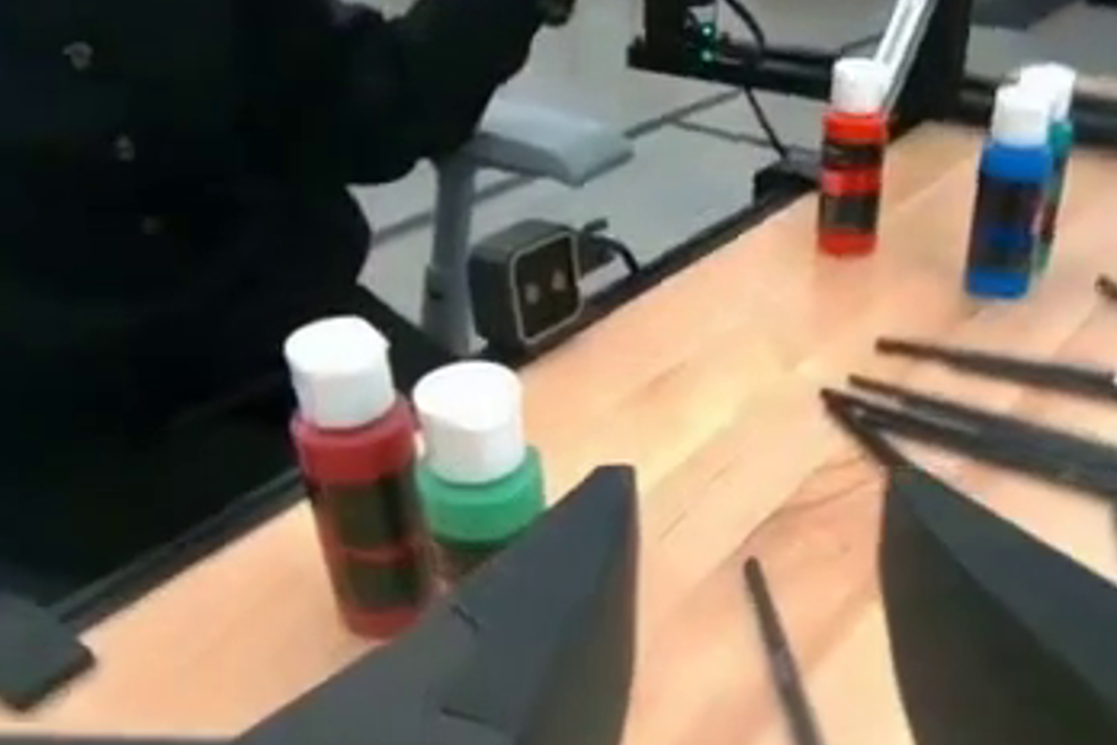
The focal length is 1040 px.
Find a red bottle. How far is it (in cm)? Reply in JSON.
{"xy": [855, 123], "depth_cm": 53.4}
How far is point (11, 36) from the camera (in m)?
0.559
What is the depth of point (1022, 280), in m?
0.522
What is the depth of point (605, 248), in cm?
52.6
